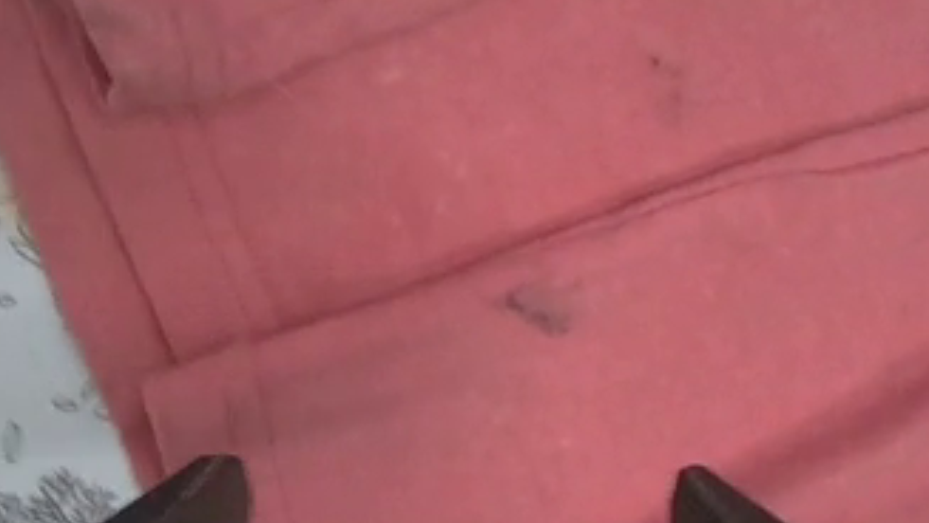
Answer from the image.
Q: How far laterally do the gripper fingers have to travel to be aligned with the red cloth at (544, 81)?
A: 1.6 cm to the right.
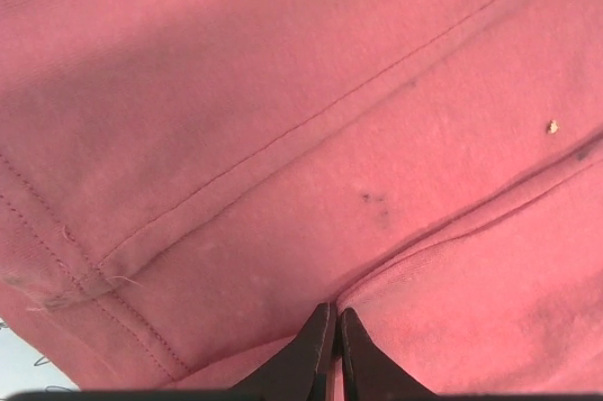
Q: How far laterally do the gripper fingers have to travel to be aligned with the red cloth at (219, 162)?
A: 3.5 cm to the left.
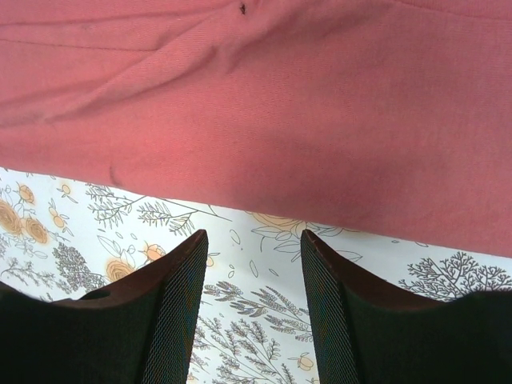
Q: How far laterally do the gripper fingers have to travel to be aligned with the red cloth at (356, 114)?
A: 4.6 cm to the right.
